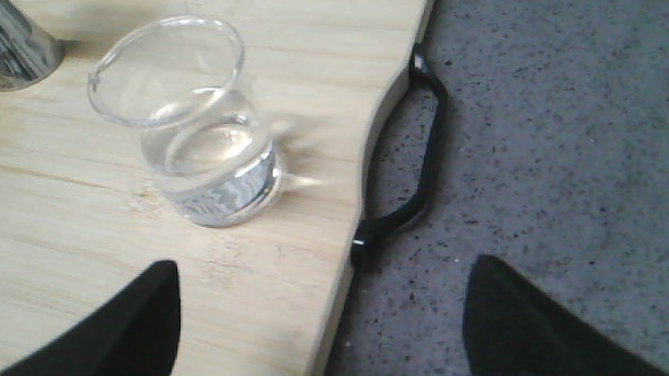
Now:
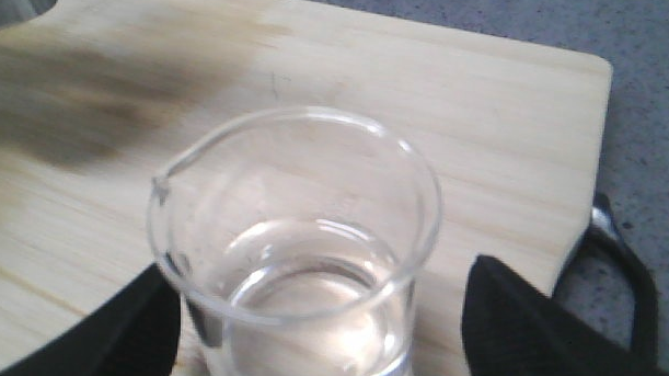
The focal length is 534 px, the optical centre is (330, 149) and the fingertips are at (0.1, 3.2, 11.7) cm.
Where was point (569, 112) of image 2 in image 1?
out of view
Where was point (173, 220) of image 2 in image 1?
[106, 99]
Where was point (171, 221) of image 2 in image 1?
[105, 100]
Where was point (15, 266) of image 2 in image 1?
[31, 165]
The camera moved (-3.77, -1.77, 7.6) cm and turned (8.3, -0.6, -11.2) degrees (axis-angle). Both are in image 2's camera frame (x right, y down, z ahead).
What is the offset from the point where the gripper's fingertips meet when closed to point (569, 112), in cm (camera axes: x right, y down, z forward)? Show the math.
Match in image 1: out of view, so can't triangulate
Depth ≈ 20.1 cm
Right of the camera = (x - centre x) · depth / focal length = (569 - 330) · 20.1 / 534 = 9.0 cm
Down from the camera = (y - centre y) · depth / focal length = (112 - 149) · 20.1 / 534 = -1.4 cm
Offset = (right, down, depth) - fingertips = (9.0, -1.4, 20.1) - (0.1, 3.2, 11.7) = (8.9, -4.6, 8.4) cm
Between the fingers? no
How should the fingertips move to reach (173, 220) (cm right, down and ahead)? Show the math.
Match in image 1: (106, 99)
Lens distortion: small
Corrected for the turn = (106, 99) rotated by (-8.3, 0.6, 11.2) degrees = (121, 135)
Disparity in y = 135 - 220 = -85 px
Pixels from centre = 135 - 149 = -14 px
Depth = (focal length · move down - pixels from centre · move ahead) / disparity = (534 · (-1.77) - (-14) · 7.6) / (-85) = (-945.18 - (-106.4)) / (-85) = -838.78 / (-85) = 9.9 cm
Right of the camera = (x - centre x) · depth / focal length = (173 - 330) · 9.9 / 534 = -2.9 cm
Down from the camera = (y - centre y) · depth / focal length = (220 - 149) · 9.9 / 534 = 1.3 cm
Offset = (right, down, depth) - fingertips = (-2.9, 1.3, 9.9) - (0.1, 3.2, 11.7) = (-3.0, -1.9, -1.8) cm
Between the fingers? no
